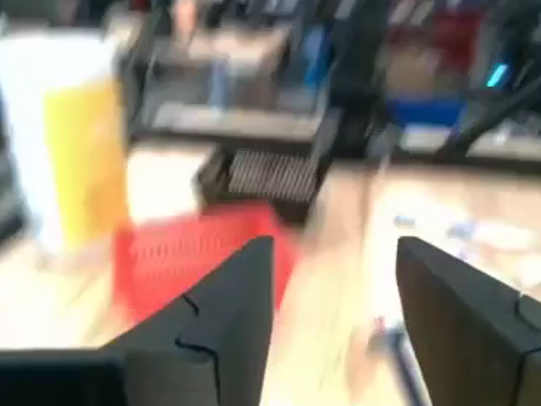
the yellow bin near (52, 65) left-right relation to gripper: Left.
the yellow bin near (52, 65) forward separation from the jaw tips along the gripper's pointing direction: 33.3 cm.
